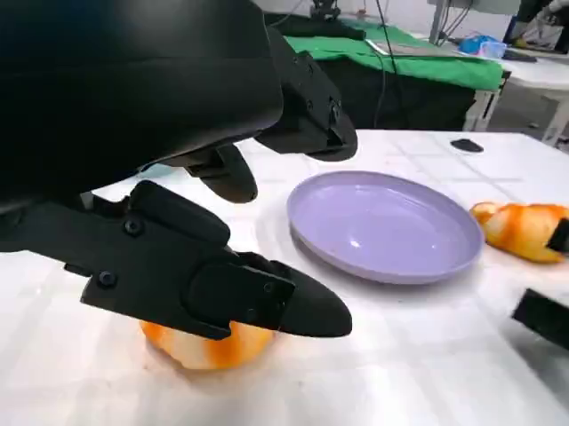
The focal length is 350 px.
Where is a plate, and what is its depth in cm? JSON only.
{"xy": [384, 228], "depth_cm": 37.7}
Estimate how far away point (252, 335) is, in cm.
21.9
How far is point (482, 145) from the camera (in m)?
0.651
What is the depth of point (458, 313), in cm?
27.8
